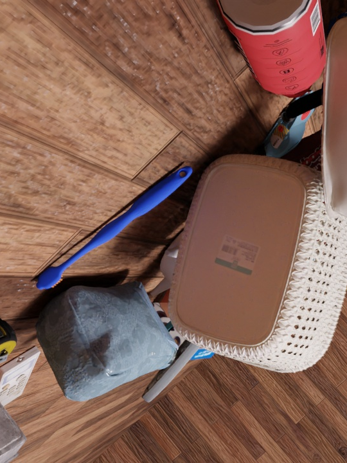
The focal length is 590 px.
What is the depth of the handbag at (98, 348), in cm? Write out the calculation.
Endpoints: (46, 358), (156, 311)
Physical size ≈ 13.5 cm
Size in pixels = √((156 − 46)² + (358 − 311)²) = 120 px
Depth = focal length × physical size / size in pixels = 590 × 13.5 / 120 = 66.4 cm
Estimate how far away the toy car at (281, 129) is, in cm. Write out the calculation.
Endpoints: (313, 91), (266, 155)
Physical size ≈ 9.6 cm
Size in pixels = √((313 − 266)² + (155 − 91)²) = 79 px
Depth = focal length × physical size / size in pixels = 590 × 9.6 / 79 = 71.7 cm
